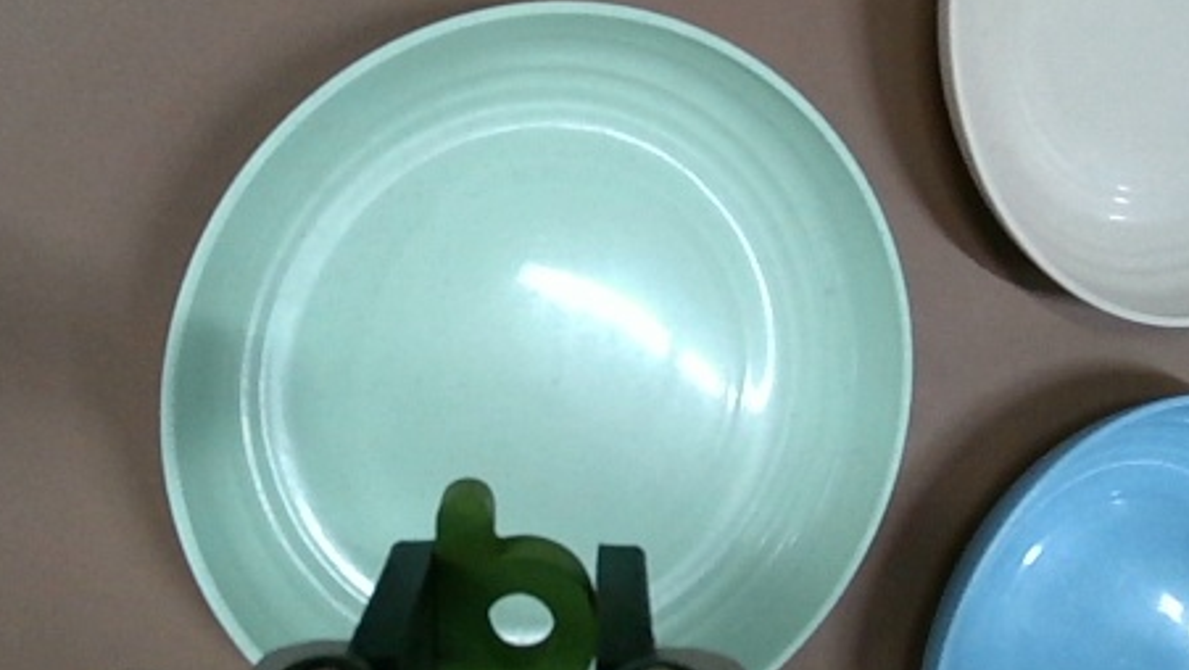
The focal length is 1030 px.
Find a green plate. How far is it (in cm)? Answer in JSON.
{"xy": [557, 257], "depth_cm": 27.5}
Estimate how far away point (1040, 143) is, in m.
0.322
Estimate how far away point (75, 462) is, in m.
0.246
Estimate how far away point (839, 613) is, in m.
0.319
